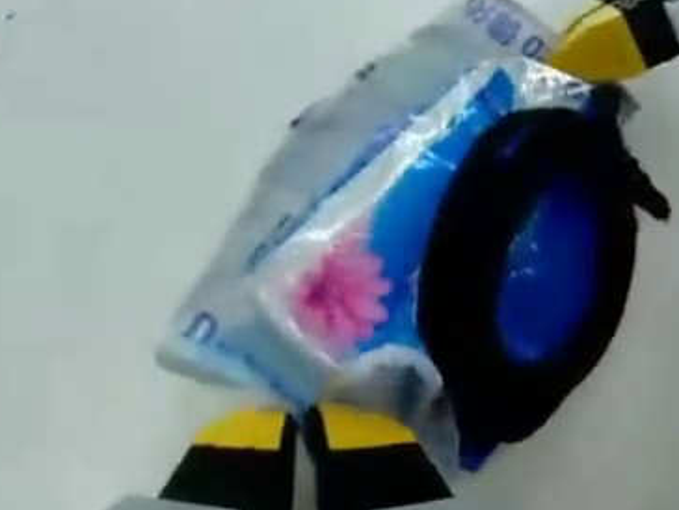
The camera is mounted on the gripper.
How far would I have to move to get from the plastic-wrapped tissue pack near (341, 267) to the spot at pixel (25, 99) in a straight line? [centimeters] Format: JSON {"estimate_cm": 19.9}
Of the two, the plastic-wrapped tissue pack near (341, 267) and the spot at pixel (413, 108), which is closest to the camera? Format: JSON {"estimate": "plastic-wrapped tissue pack near (341, 267)"}
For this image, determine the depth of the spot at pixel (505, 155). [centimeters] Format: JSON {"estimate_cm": 11.0}
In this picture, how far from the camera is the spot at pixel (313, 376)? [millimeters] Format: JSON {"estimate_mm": 117}
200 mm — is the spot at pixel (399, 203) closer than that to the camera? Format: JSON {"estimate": true}
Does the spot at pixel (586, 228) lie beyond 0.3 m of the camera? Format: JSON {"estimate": false}
